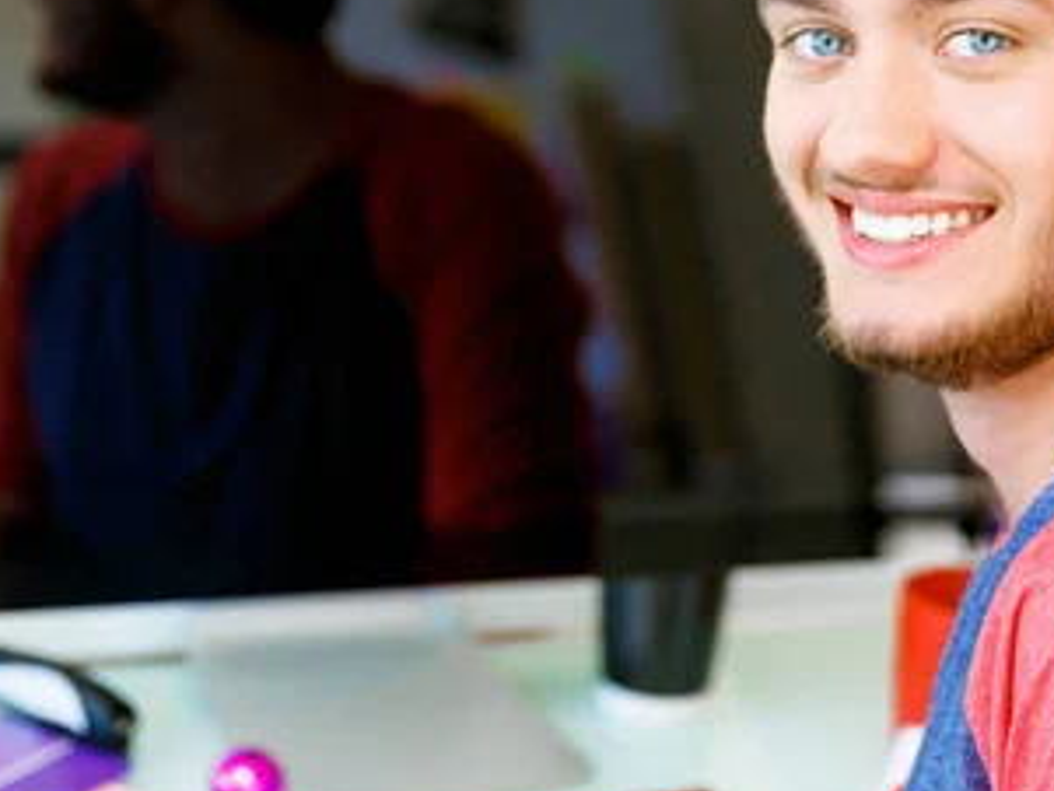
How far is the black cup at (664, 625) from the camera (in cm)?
165.1
